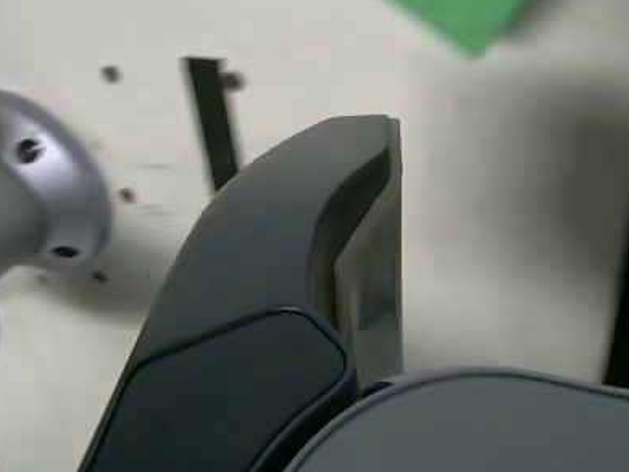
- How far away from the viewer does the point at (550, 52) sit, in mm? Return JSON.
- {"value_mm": 213}
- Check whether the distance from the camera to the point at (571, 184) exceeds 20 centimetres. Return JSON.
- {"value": true}
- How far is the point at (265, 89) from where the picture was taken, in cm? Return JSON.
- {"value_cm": 27.0}
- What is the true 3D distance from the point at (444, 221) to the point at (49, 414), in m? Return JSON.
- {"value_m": 0.382}
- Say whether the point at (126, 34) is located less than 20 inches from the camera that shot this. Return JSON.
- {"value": true}
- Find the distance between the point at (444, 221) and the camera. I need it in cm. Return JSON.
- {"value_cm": 27.2}
